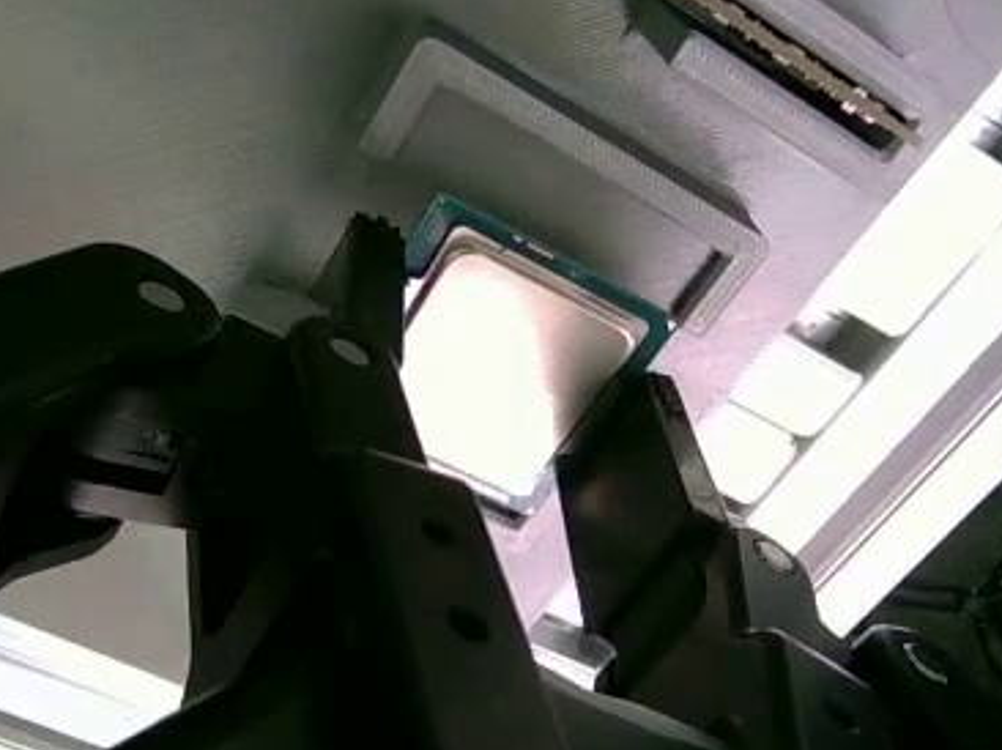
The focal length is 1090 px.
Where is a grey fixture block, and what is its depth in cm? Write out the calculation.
Location: (472, 130)
Endpoints: (382, 84), (741, 283)
Size in the image = √((741 − 382)² + (283 − 84)²) = 410 px
Real size ≈ 5.9 cm
Depth = focal length × real size ÷ size in the image = 1090 × 5.9 ÷ 410 = 15.7 cm
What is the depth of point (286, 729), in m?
0.07
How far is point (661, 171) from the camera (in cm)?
15.1
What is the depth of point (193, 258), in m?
0.17
